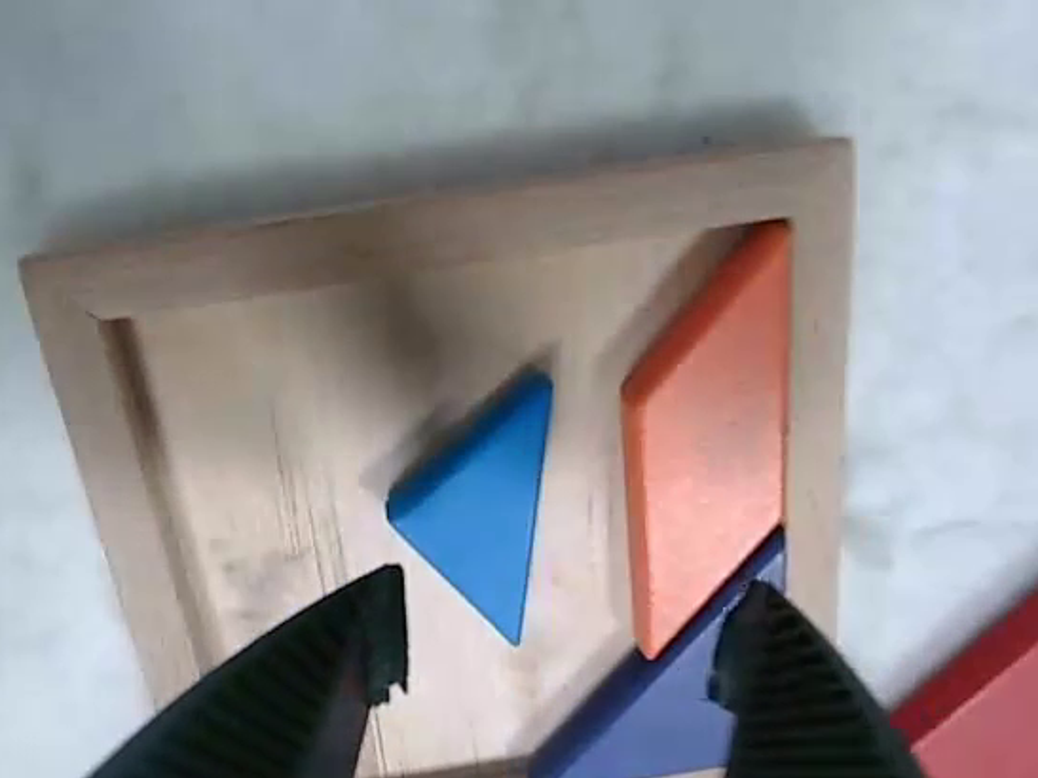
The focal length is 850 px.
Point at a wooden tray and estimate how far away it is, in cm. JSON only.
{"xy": [399, 228], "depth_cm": 12.7}
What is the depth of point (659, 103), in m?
0.12
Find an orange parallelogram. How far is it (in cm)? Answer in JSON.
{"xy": [703, 437], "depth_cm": 14.3}
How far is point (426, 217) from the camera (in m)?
0.13
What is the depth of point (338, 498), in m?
0.14
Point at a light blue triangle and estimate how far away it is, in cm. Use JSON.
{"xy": [482, 505], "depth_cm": 14.5}
